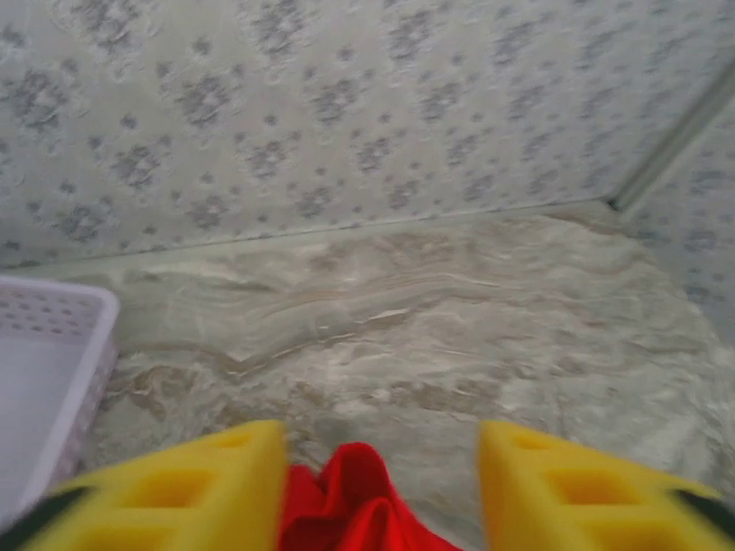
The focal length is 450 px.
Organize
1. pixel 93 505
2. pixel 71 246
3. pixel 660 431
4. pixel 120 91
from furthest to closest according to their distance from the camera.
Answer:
pixel 660 431, pixel 71 246, pixel 120 91, pixel 93 505

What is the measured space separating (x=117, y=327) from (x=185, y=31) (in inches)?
10.09

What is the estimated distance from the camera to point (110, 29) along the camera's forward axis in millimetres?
305

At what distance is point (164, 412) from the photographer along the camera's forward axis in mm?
370

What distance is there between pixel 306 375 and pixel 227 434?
34.5 centimetres

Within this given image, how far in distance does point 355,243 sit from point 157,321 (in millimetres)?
230

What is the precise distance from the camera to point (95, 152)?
37.0 cm

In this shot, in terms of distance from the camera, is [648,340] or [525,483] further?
[648,340]

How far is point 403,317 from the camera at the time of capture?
0.490 m

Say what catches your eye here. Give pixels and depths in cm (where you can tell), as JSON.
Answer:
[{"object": "basket wall", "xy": [46, 379], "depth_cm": 35.8}, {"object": "shirt", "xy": [351, 510]}]

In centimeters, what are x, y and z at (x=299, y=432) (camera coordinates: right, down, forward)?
(-6.4, 13.4, 38.8)

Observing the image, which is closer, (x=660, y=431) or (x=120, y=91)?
(x=120, y=91)

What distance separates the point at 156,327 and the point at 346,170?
0.249 m

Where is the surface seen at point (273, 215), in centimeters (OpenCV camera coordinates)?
(-11.1, -6.9, 50.7)

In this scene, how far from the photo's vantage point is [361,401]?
420 millimetres

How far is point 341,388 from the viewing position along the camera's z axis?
0.422m

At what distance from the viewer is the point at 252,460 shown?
0.075m

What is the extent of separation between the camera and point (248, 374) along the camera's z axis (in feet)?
1.338
